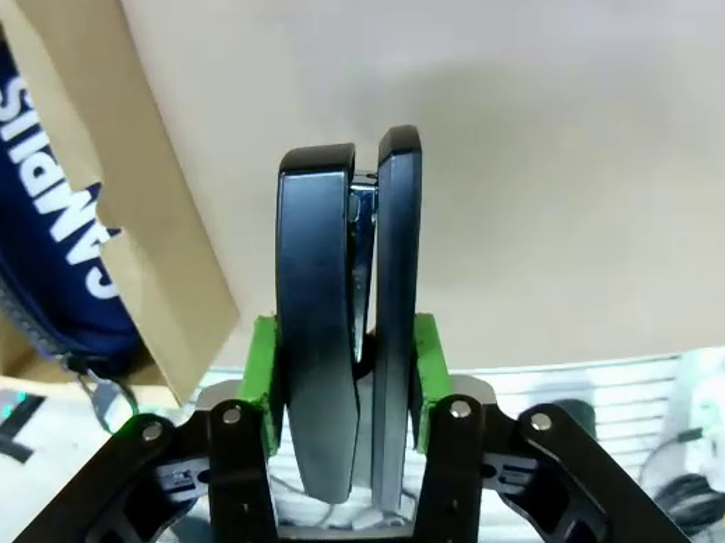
I'm wondering whether the stapler is less wide than 4.6 centimeters. (Y/N) Y
